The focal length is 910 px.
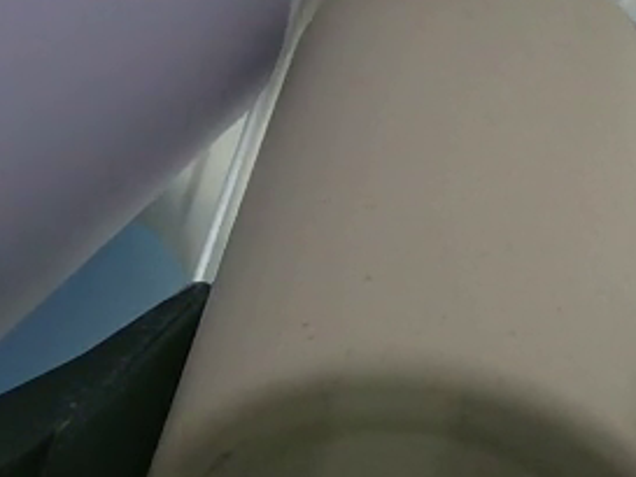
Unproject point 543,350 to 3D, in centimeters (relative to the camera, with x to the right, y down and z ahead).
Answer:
(2.4, 1.2, 9.6)

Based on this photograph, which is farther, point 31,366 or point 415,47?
point 31,366

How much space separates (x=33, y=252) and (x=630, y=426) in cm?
7.5

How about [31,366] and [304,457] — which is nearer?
[304,457]

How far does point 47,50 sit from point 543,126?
68 millimetres

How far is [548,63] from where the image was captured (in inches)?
5.46

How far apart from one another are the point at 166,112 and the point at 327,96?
31 millimetres

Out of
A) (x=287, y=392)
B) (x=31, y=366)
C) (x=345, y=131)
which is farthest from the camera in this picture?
(x=31, y=366)

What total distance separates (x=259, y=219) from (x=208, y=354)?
2.4 centimetres

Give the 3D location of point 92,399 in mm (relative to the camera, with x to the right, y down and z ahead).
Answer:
(-24, 17, 102)

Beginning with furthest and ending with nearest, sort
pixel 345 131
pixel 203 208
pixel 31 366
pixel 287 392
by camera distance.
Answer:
pixel 203 208 > pixel 31 366 > pixel 345 131 > pixel 287 392

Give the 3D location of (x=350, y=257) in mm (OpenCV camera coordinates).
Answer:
(4, 2, 107)

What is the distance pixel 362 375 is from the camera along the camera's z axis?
9.4 cm

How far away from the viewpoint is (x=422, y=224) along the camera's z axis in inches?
4.29

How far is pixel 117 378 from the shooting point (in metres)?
0.108

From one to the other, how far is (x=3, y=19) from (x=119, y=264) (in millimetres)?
116

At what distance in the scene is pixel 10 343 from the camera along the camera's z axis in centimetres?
19.7

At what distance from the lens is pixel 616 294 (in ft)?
0.353

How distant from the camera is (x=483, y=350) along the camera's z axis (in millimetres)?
95

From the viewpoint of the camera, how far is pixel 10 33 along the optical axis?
0.118m

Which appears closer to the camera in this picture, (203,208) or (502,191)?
(502,191)

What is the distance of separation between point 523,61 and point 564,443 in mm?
66

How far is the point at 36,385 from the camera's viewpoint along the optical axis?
108mm
